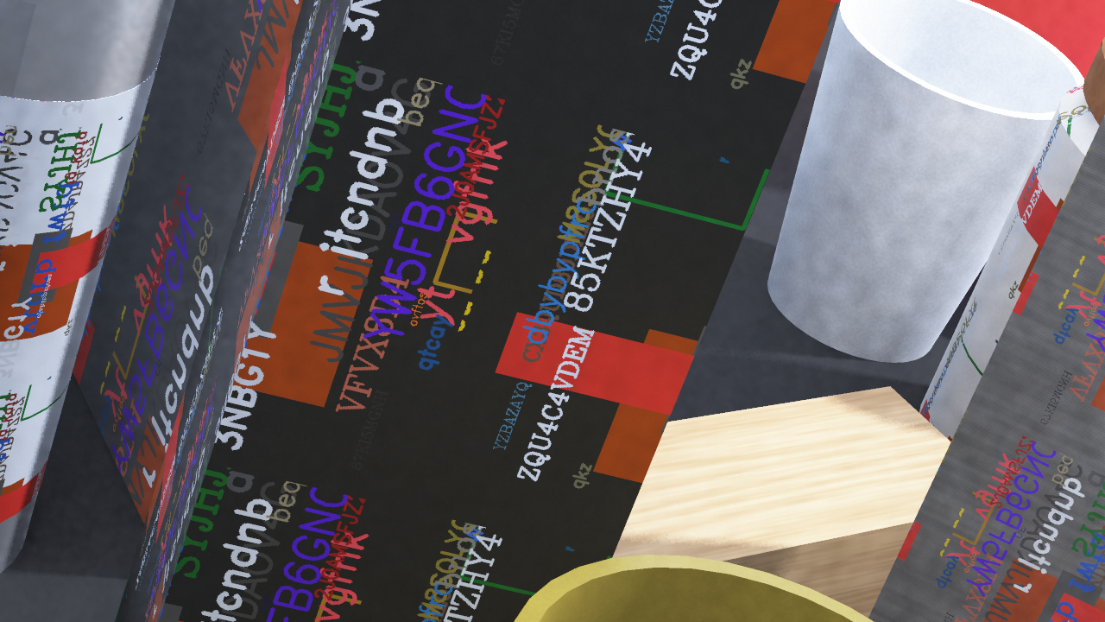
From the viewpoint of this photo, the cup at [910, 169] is 71.1 cm away.
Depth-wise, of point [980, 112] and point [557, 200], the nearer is point [557, 200].
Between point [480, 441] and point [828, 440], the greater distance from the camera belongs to point [828, 440].
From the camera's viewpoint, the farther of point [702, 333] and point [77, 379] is point [77, 379].
